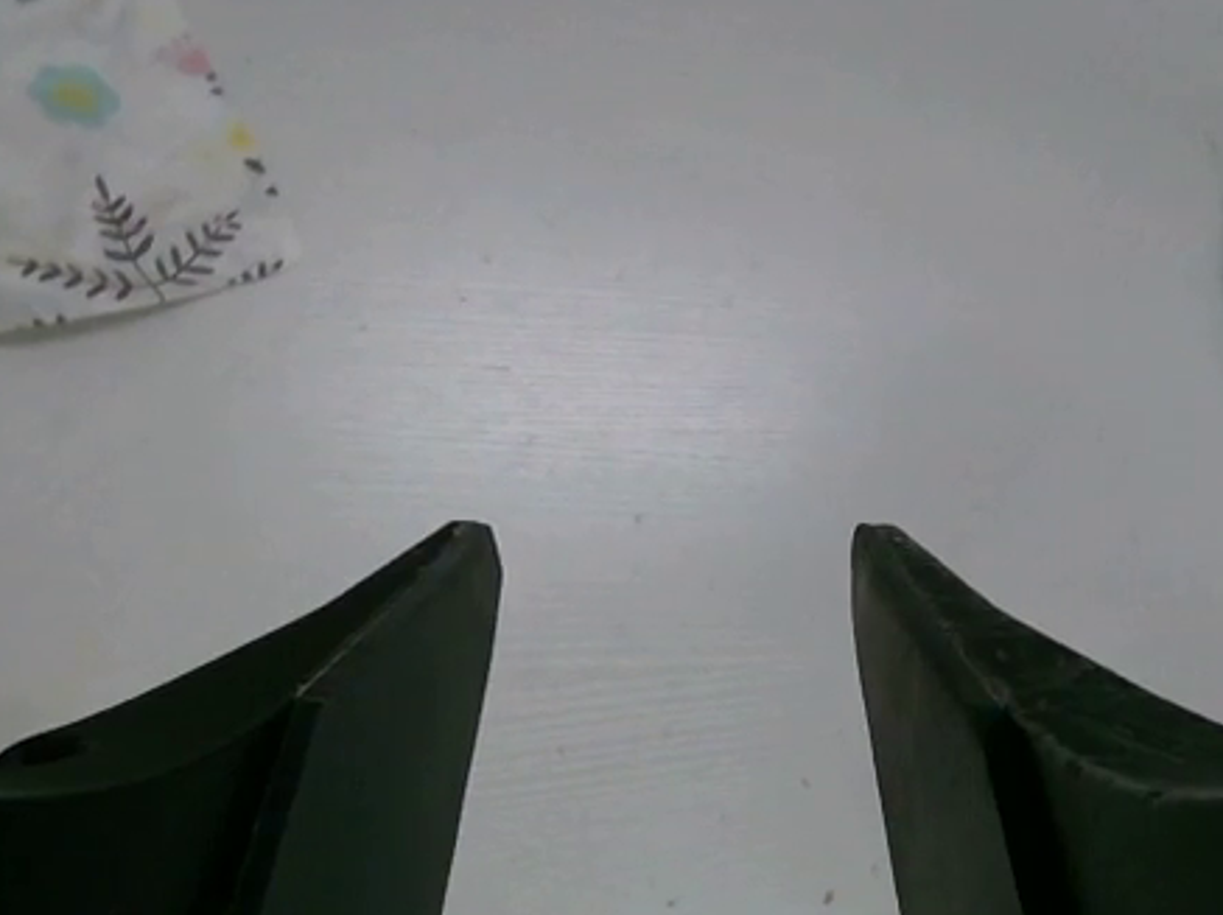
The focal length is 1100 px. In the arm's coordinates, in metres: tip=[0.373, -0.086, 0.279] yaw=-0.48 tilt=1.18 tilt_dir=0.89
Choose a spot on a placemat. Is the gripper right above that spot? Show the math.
Placemat: at (4, 104)
Spot straight below the gripper: (369, 636)
Gap right in the image ≈ -0.132 m
Gap up in the image ≈ 0.174 m
Image right, in the arm's axes = (cos(yaw), sin(yaw)) = (cos(-0.48), sin(-0.48)) = (0.887, -0.462)
Image up, in the arm's axes = (-sin(yaw), cos(yaw)) = (0.462, 0.887)
Move = gap right × image right + gap up × image up = -0.132 × (0.887, -0.462) + 0.174 × (0.462, 0.887) = (-0.037, 0.215) m
Target = tip + move = (0.373, -0.086) + (-0.037, 0.215) = (0.336, 0.129) m
Distance to move = √((-0.037)² + 0.215²) = 0.218 m
Lined up (within 0.02 m)? 0.218 ≥ 0.02, so no
